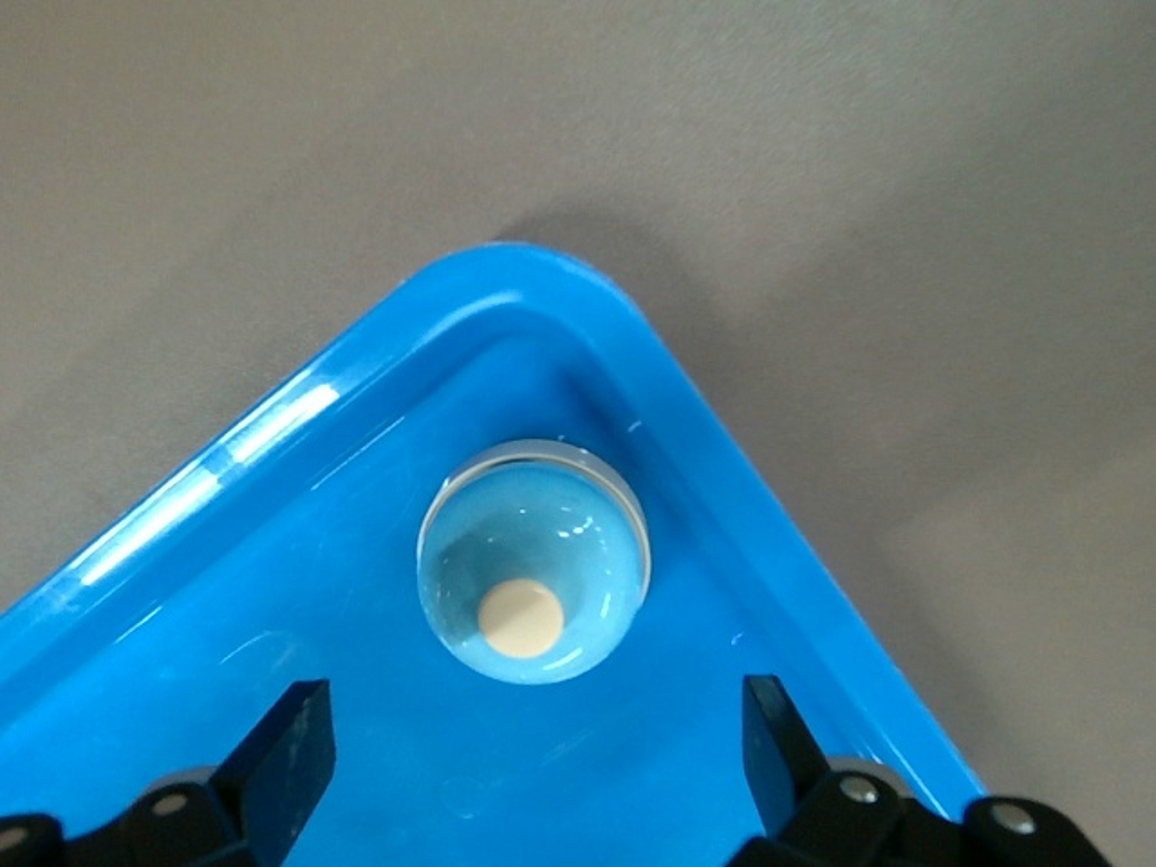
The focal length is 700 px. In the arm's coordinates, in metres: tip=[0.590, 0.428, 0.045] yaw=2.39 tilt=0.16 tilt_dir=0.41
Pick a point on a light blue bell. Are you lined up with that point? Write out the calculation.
Light blue bell: at (535, 584)
Spot straight below the gripper: (540, 669)
Gap right in the image ≈ -0.001 m
Gap up in the image ≈ 0.025 m
Image right, in the arm's axes = (cos(yaw), sin(yaw)) = (cos(2.39), sin(2.39)) = (-0.731, 0.683)
Image up, in the arm's axes = (-sin(yaw), cos(yaw)) = (-0.683, -0.731)
Move = gap right × image right + gap up × image up = -0.001 × (-0.731, 0.683) + 0.025 × (-0.683, -0.731) = (-0.016, -0.019) m
New position = tip + move = (0.590, 0.428) + (-0.016, -0.019) = (0.574, 0.409) m
Distance to move = √((-0.016)² + (-0.019)²) = 0.025 m
Lined up (within 0.02 m)? 0.025 ≥ 0.02, so no
